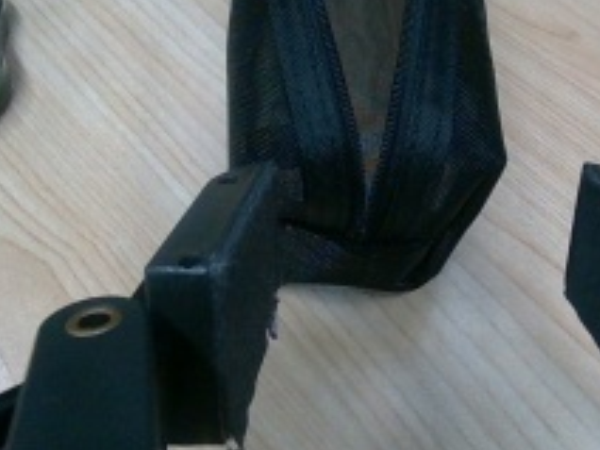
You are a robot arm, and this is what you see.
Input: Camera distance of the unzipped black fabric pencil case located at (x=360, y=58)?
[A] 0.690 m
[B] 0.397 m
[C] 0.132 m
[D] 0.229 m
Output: [D]
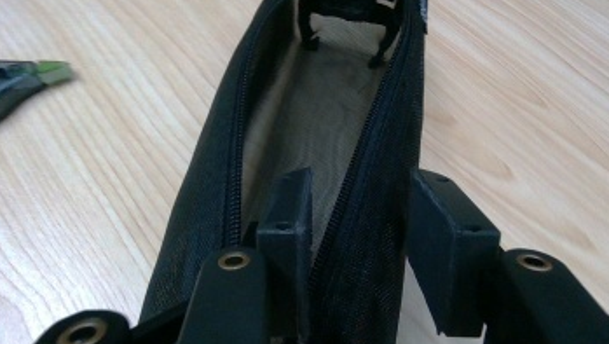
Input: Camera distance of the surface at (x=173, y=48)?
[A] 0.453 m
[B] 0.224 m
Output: [B]
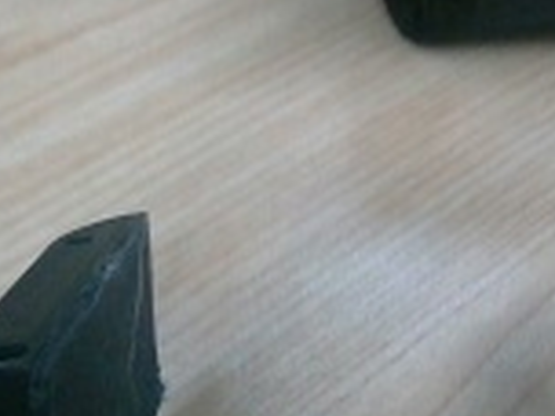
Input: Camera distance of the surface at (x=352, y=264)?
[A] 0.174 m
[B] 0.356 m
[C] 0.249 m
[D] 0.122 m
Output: [D]
